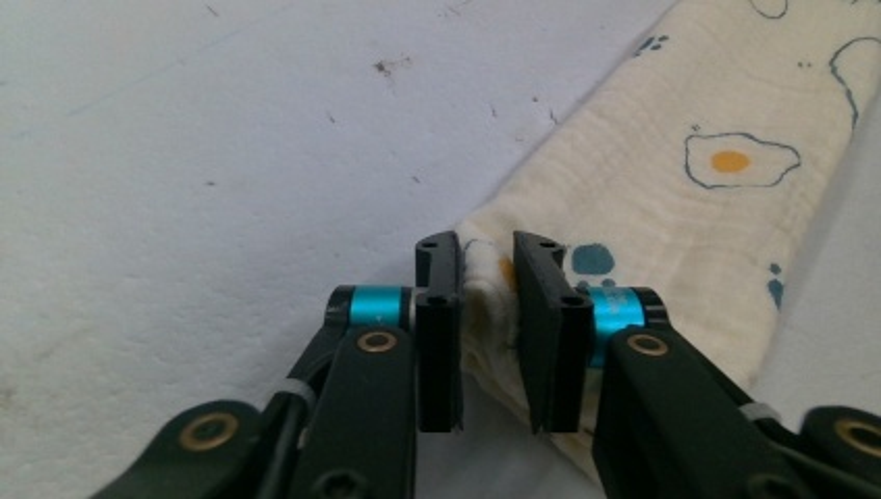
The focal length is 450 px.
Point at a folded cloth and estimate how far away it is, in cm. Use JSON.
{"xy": [663, 196], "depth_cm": 13.2}
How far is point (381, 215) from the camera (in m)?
0.124
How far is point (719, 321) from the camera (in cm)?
10.5
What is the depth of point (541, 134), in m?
0.148
